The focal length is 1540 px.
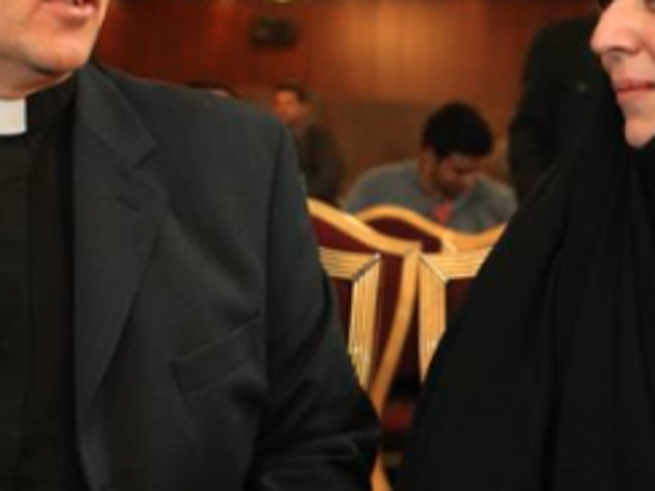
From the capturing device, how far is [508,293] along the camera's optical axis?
157 cm

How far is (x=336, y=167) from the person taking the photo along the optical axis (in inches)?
398

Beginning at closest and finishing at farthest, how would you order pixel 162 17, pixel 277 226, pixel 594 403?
pixel 594 403, pixel 277 226, pixel 162 17

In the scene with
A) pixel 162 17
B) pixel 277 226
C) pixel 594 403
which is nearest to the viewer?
pixel 594 403

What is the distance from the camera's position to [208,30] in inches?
558

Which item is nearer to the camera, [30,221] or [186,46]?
[30,221]

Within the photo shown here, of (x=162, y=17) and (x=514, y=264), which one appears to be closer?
(x=514, y=264)

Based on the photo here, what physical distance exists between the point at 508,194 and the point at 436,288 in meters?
5.18

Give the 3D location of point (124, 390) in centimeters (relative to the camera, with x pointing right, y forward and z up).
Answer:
(-21, 158, -15)

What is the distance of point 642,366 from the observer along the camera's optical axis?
146cm

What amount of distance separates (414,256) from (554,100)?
100 inches

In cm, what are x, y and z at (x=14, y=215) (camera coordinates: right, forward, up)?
(-34, 168, 3)

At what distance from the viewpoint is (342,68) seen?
14.0 metres

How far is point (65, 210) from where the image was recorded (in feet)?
5.62

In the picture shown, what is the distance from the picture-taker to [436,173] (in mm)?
6427

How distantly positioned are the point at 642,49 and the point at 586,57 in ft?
9.81

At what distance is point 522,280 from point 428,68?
12386mm

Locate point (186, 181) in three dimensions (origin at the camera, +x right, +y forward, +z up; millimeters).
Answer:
(-157, 1728, 72)

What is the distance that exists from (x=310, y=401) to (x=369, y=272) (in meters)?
0.38

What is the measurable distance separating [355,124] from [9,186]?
489 inches

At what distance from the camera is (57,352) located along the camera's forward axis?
1622 millimetres

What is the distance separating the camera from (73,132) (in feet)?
5.70
